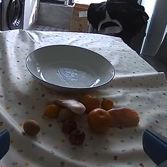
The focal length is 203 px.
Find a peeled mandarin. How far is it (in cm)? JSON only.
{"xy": [124, 117], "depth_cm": 37.3}
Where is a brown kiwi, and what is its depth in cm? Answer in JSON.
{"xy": [31, 127], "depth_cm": 31.5}
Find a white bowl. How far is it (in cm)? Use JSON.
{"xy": [70, 69], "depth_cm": 51.1}
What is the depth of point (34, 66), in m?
0.465
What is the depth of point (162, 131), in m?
0.372
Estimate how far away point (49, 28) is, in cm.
293.0
